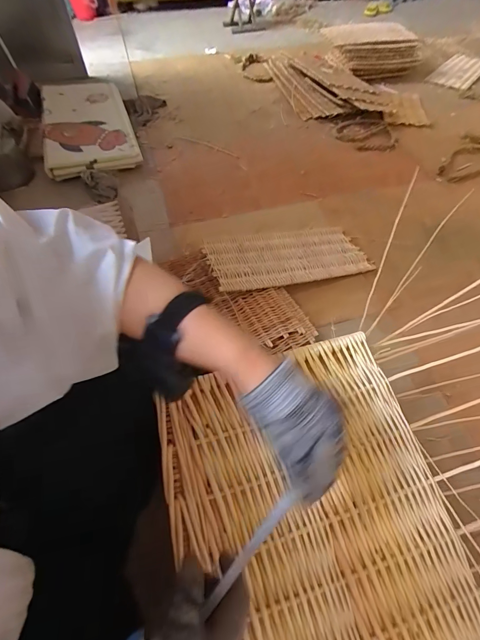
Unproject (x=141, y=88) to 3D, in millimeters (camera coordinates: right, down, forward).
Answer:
(-538, -1266, 1878)

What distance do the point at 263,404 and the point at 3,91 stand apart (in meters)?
1.908

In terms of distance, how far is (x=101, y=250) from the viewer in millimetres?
295

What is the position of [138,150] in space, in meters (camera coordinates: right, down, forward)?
(-0.410, -0.681, 1.379)

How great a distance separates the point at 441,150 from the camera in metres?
1.481

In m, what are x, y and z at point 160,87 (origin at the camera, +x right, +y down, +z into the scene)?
(-0.420, -1.237, 1.821)

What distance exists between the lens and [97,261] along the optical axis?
298 mm

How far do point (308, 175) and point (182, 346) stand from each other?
136.4cm

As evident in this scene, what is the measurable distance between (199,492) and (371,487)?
21.3 centimetres

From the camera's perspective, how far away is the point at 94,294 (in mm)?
310

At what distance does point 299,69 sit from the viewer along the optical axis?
1806 millimetres

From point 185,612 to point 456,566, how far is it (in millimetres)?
320

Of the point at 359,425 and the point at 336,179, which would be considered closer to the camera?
the point at 359,425

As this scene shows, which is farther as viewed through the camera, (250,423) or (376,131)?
(376,131)

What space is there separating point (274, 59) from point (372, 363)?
222.6 centimetres

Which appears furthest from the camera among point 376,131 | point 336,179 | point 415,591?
point 376,131

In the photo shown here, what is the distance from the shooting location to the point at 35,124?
142.7cm

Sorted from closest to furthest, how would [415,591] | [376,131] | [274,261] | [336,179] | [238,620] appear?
[238,620] → [415,591] → [274,261] → [336,179] → [376,131]

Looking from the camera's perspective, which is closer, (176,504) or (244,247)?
(176,504)

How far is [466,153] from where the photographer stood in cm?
146.6

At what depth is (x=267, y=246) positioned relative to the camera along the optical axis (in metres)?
1.108

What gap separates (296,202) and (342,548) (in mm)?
1211

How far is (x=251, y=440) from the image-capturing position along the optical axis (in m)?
0.436
